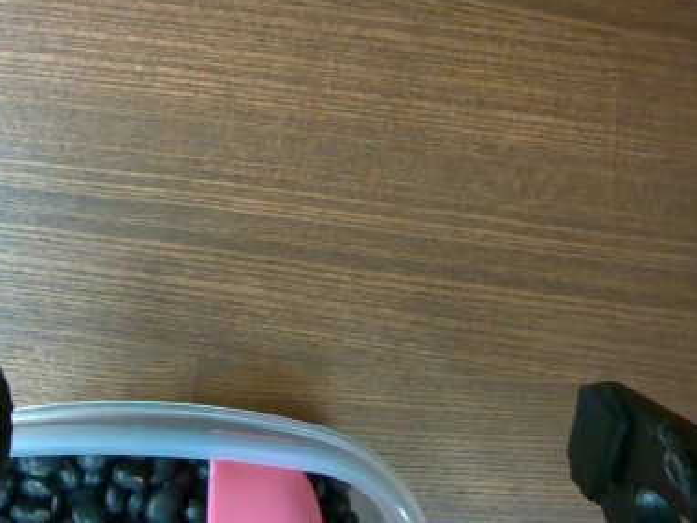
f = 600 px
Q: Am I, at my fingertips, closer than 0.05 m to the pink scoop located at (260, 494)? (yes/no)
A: No.
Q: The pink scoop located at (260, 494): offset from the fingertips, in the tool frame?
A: Left by 0.012 m, down by 0.081 m, forward by 0.048 m.
